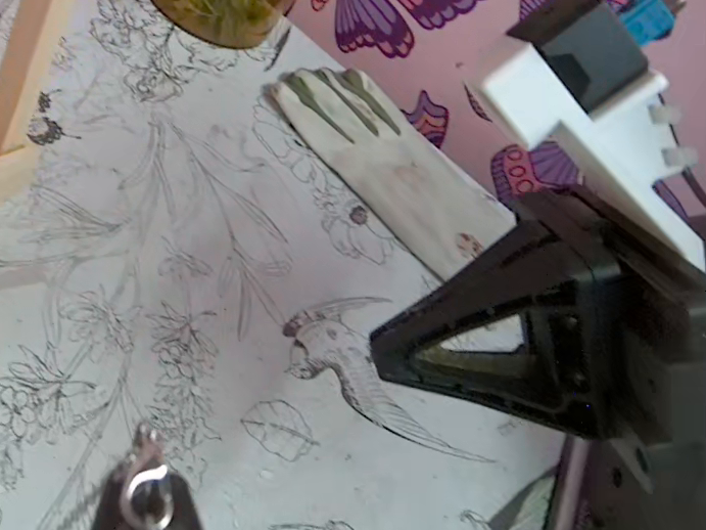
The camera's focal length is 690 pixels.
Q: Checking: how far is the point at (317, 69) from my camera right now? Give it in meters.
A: about 0.689 meters
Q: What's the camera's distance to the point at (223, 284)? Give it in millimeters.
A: about 465 millimeters
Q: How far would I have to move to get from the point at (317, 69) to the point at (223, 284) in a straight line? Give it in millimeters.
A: about 302 millimeters
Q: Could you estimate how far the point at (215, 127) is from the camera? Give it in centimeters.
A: about 55.0 centimeters
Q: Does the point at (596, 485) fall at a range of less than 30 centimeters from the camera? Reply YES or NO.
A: NO
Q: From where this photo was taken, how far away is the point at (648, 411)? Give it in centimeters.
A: about 27.9 centimeters
